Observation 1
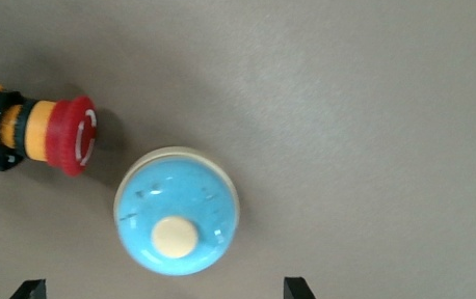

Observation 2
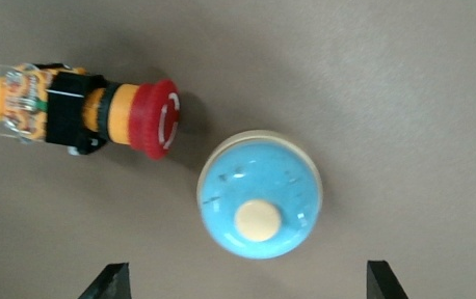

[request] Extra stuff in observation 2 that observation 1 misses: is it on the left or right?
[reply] left
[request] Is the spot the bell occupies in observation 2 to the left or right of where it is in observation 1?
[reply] right
